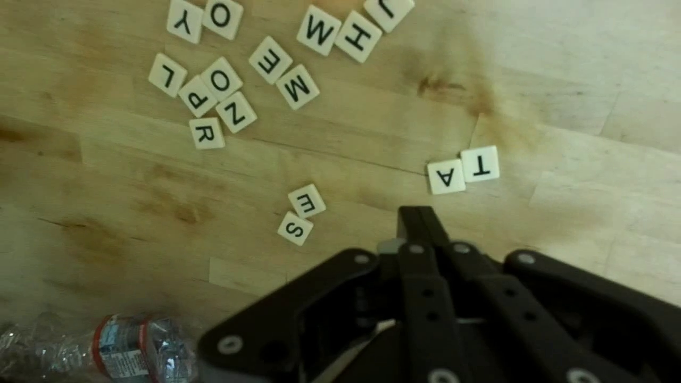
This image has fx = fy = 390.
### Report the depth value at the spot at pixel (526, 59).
Roughly 19 cm

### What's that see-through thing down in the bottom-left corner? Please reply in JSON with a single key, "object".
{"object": "clear plastic bottle"}

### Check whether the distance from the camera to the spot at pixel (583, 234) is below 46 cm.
Yes

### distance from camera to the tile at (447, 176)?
Roughly 22 cm

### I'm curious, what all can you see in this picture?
White letter tiles and a clear plastic bottle lie on a wooden surface, with a black gripper at the bottom.

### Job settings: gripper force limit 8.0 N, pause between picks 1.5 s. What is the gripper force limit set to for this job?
8.0 N

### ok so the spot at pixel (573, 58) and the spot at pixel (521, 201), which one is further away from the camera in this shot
The spot at pixel (521, 201)

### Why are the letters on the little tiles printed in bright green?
They aren't green; the letters are black.

